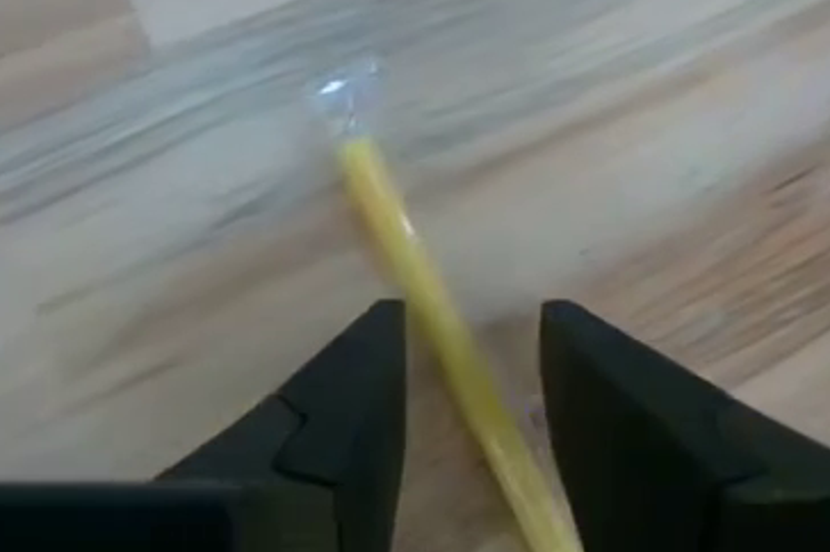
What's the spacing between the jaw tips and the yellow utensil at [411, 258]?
I estimate 2.0 cm.
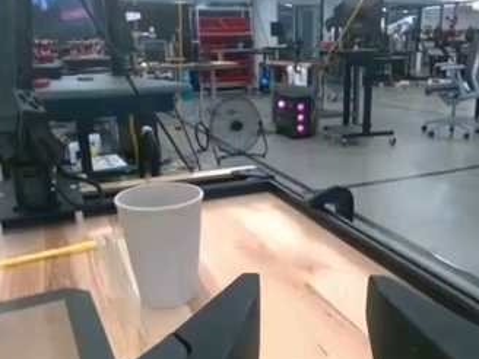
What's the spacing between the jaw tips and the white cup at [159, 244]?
I estimate 33.5 cm.
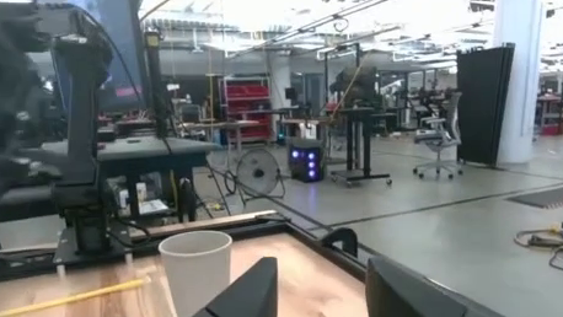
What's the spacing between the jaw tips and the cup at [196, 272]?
I estimate 33.7 cm.
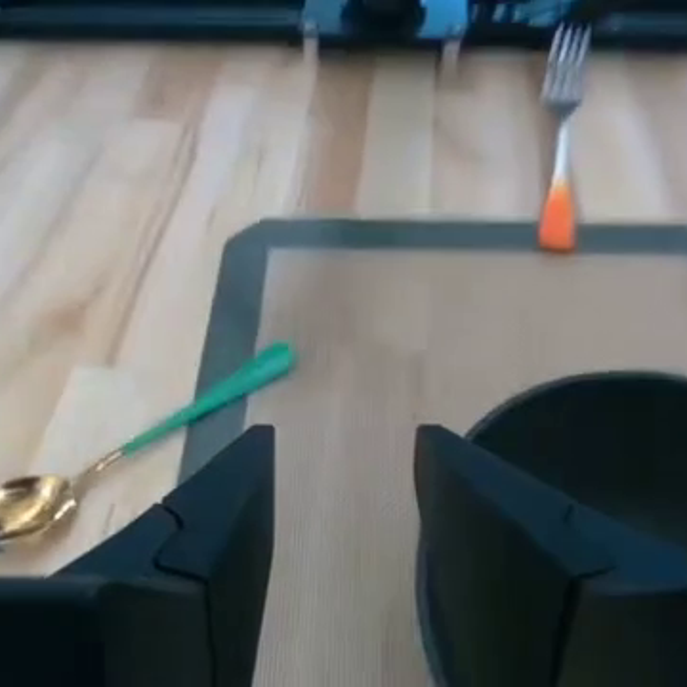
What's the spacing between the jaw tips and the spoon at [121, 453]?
I estimate 20.0 cm.
